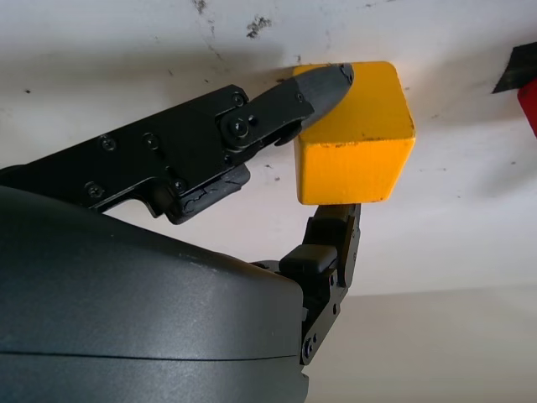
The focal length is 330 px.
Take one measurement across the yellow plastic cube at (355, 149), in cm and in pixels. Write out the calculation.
Real size ≈ 6.4 cm
Opposite edges: (352, 63), (357, 203)
Size in the image = √((357 - 352)² + (203 - 63)²) = 140 px
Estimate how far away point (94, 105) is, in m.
0.171
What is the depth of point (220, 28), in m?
0.134
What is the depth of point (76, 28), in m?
0.131
